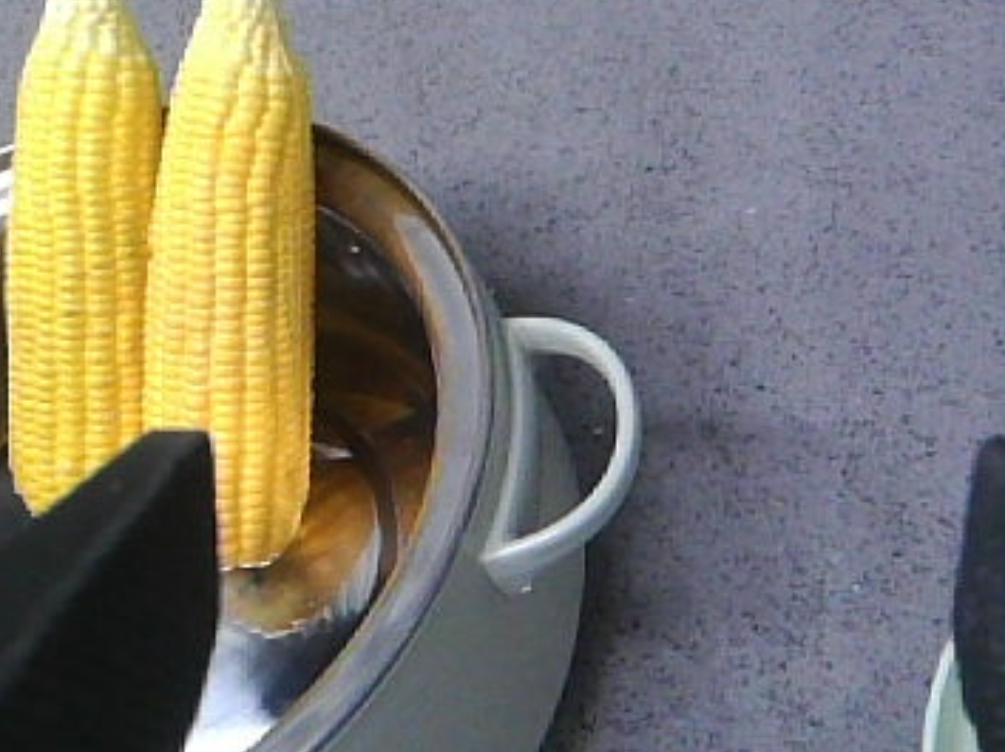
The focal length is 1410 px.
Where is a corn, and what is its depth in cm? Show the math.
Location: (86, 100)
Opposite edges: (10, 219), (146, 228)
Size in the image = sqrt((146 - 10)^2 + (228 - 219)^2) = 136 px
True size: about 3.8 cm
Distance from the camera = focal length * true size / size in the image = 1410 * 3.8 / 136 = 39.4 cm
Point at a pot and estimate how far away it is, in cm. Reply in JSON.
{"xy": [390, 668], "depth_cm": 32.6}
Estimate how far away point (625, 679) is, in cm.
44.9
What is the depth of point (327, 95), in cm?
63.7
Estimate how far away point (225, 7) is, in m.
0.40
